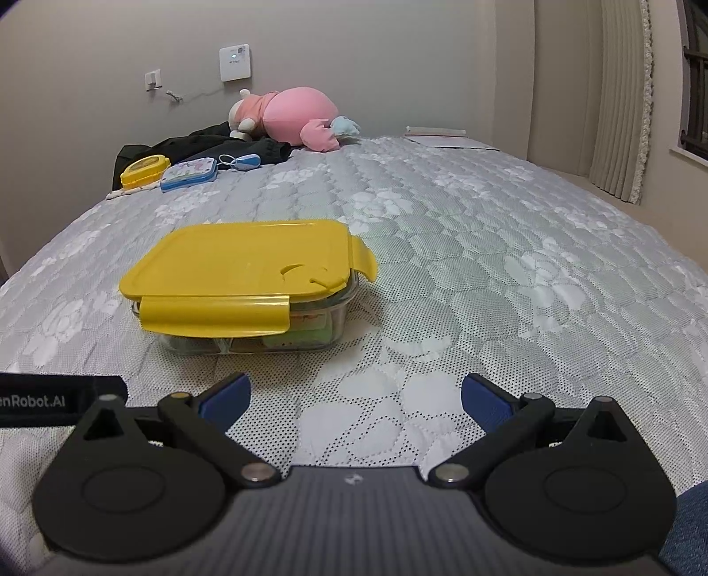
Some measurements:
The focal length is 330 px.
Tell me the distance from the camera to the spot at pixel (558, 68). Roughly is fine.
around 107 centimeters
Find any box and give the pixel. If something is missing from the image, reply "can't see it".
(248, 270)
How do the spot at pixel (328, 337) and the spot at pixel (244, 399) compare, which is closer to the camera?
the spot at pixel (244, 399)
